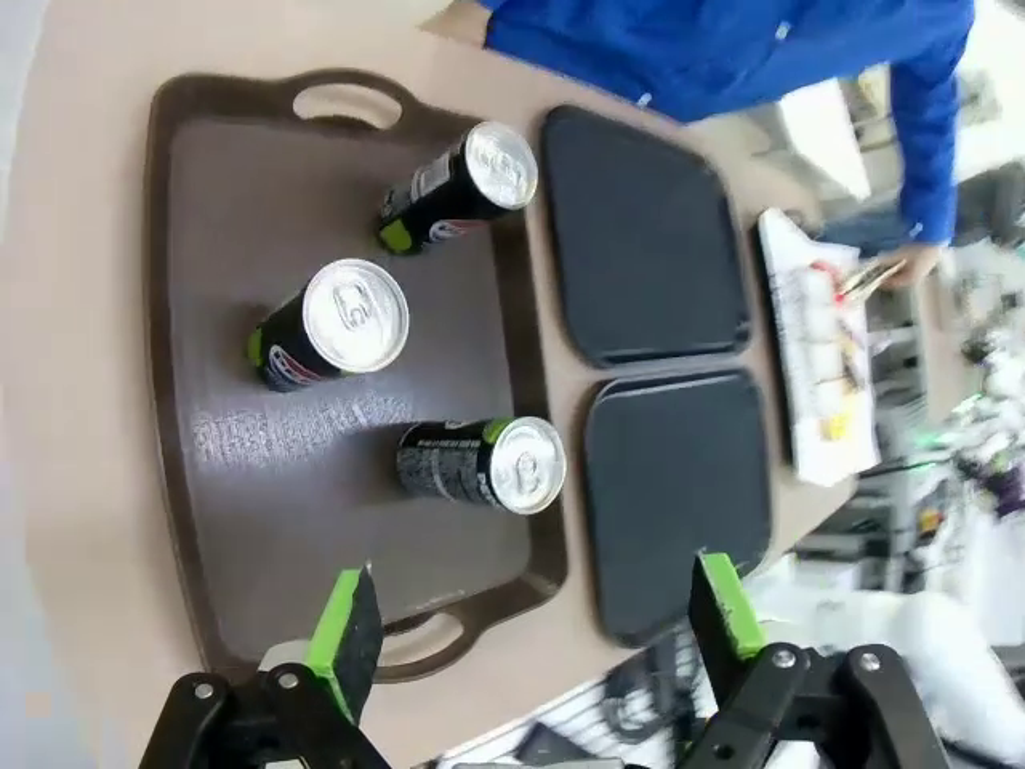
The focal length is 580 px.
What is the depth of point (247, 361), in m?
0.331
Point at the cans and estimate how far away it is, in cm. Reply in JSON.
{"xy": [354, 318], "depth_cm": 25.4}
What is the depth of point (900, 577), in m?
2.096
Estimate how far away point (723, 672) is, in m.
0.102
